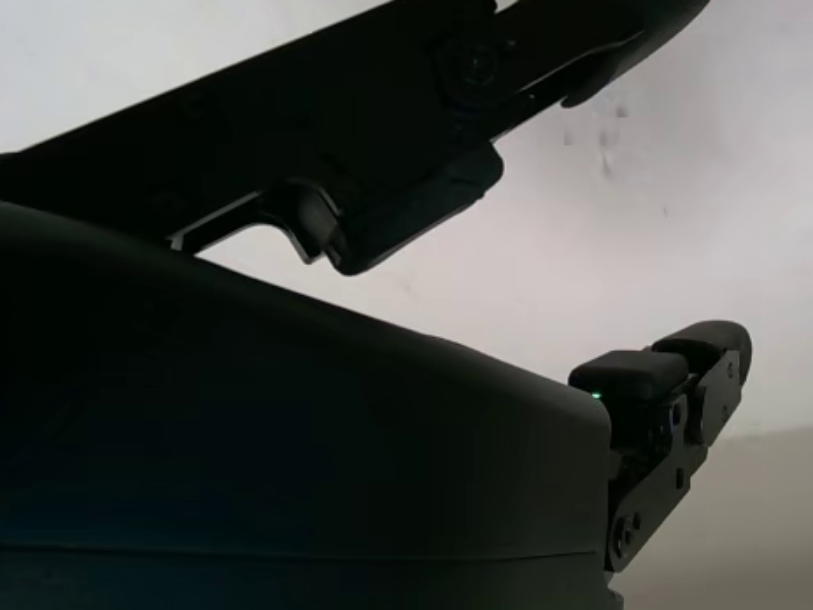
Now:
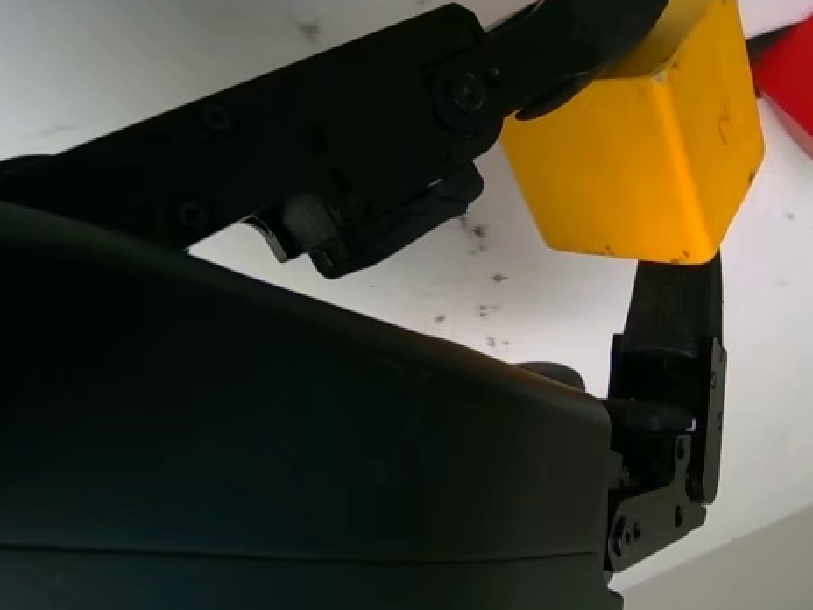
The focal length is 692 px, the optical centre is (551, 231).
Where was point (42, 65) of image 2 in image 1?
out of view
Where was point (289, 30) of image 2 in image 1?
out of view
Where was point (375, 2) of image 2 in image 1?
out of view
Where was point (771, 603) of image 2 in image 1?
out of view
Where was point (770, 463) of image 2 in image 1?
out of view
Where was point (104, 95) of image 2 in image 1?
out of view
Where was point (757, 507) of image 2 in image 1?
out of view
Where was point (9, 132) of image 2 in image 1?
out of view
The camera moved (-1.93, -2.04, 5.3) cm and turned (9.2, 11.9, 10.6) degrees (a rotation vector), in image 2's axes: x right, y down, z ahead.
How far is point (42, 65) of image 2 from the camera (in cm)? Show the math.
In image 1: out of view, so can't triangulate
Estimated depth ≈ 16.6 cm
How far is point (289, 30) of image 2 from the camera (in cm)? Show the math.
In image 1: out of view, so can't triangulate
Estimated depth ≈ 18.1 cm
